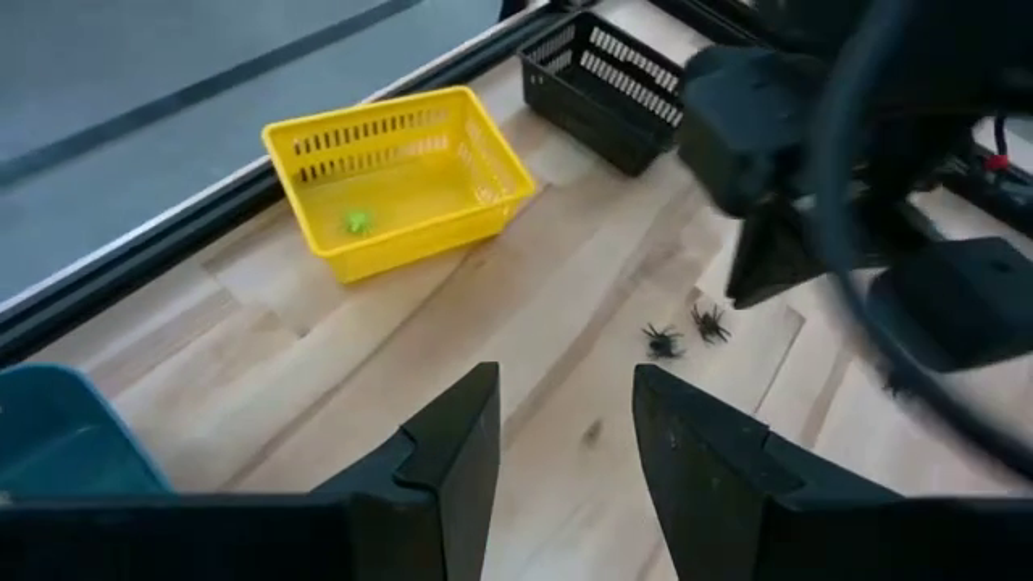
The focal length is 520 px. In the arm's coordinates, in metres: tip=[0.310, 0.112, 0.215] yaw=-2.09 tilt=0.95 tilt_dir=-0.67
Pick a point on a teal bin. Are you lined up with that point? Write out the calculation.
Teal bin: at (73, 454)
Where the gripper would land if lowered straight down: (459, 542)
Error right in the picture ≈ -0.205 m
Error up in the picture ≈ 0.035 m
Picture right, in the arm's axes = (cos(yaw), sin(yaw)) = (cos(-2.09), sin(-2.09)) = (-0.496, -0.868)
Picture up, in the arm's axes = (-sin(yaw), cos(yaw)) = (0.868, -0.496)
Move = error right * picture right + error up * picture up = -0.205 * (-0.496, -0.868) + 0.035 * (0.868, -0.496) = (0.132, 0.161) m
Goal = tip + move = (0.310, 0.112) + (0.132, 0.161) = (0.442, 0.273) m
Length of the move = sqrt(0.132^2 + 0.161^2) = 0.208 m
Lined up (within 0.02 m)? 0.208 >= 0.02, so no
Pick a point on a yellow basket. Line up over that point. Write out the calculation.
Yellow basket: at (404, 162)
Where the gripper would land if lowered straight down: (459, 542)
Error right in the picture ≈ -0.063 m
Error up in the picture ≈ 0.270 m
Picture right, in the arm's axes = (cos(yaw), sin(yaw)) = (cos(-2.09), sin(-2.09)) = (-0.496, -0.868)
Picture up, in the arm's axes = (-sin(yaw), cos(yaw)) = (0.868, -0.496)
Move = error right * picture right + error up * picture up = -0.063 * (-0.496, -0.868) + 0.270 * (0.868, -0.496) = (0.266, -0.079) m
Goal = tip + move = (0.310, 0.112) + (0.266, -0.079) = (0.576, 0.033) m
Length of the move = sqrt(0.266^2 + (-0.079)^2) = 0.277 m
Already lined up (within 0.02 m)? 0.277 >= 0.02, so no
